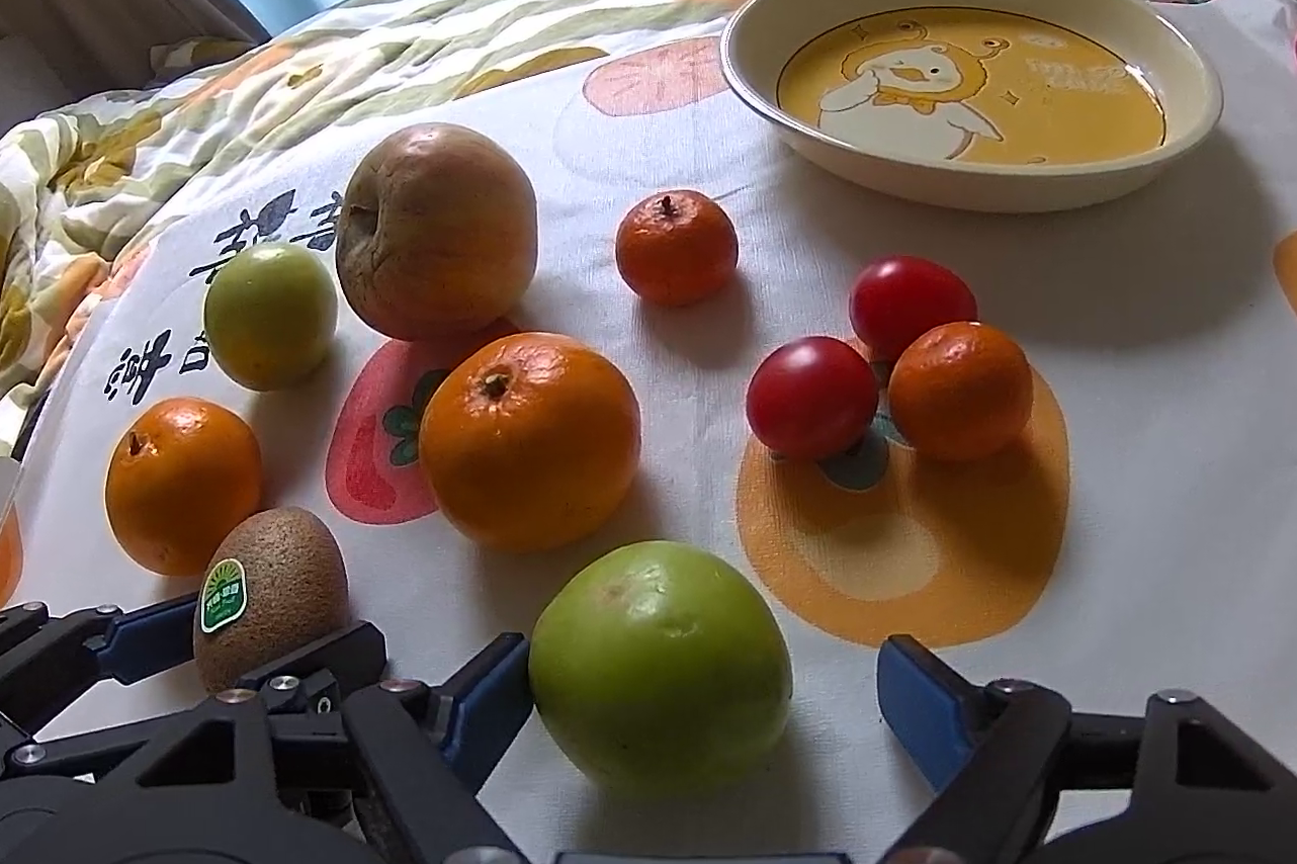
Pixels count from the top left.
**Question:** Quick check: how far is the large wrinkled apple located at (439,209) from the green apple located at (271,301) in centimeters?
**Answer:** About 8 cm

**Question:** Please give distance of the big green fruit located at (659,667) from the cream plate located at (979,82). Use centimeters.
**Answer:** About 28 cm

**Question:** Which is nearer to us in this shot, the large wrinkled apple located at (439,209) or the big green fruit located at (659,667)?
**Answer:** The big green fruit

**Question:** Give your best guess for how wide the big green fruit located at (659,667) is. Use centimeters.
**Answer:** About 4 cm

